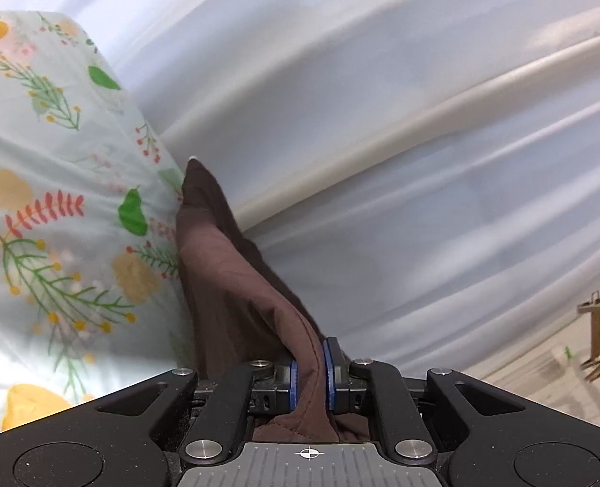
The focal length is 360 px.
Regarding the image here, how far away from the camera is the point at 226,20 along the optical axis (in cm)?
57.2

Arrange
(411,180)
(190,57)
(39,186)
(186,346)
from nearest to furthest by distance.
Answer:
1. (39,186)
2. (186,346)
3. (190,57)
4. (411,180)

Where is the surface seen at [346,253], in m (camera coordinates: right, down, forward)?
(0.109, 0.024, 0.823)

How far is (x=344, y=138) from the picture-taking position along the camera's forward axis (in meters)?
0.69

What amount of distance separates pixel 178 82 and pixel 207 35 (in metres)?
0.11

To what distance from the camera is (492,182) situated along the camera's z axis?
0.72m

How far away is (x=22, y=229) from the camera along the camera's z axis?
272mm

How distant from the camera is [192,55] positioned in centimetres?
60.4

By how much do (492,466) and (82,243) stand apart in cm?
41.1

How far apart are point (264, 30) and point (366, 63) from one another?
208 millimetres

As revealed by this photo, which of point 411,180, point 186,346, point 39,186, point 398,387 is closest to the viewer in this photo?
point 398,387

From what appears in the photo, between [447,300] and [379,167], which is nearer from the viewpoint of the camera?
[379,167]

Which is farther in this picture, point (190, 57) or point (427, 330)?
point (427, 330)

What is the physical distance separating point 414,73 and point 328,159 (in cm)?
25.2

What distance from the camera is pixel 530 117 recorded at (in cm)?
64.1

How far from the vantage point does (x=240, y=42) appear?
59.5 cm

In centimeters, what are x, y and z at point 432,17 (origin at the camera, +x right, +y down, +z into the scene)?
(25.9, -45.2, 56.1)

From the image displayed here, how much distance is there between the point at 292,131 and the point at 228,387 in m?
0.66

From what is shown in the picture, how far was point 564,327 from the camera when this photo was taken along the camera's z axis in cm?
87.3

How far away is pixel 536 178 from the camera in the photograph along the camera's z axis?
70.2cm

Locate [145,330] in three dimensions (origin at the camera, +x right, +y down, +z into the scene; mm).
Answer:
(-178, 98, 371)

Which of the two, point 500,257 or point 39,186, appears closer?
point 39,186

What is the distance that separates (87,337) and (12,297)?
8.8 centimetres
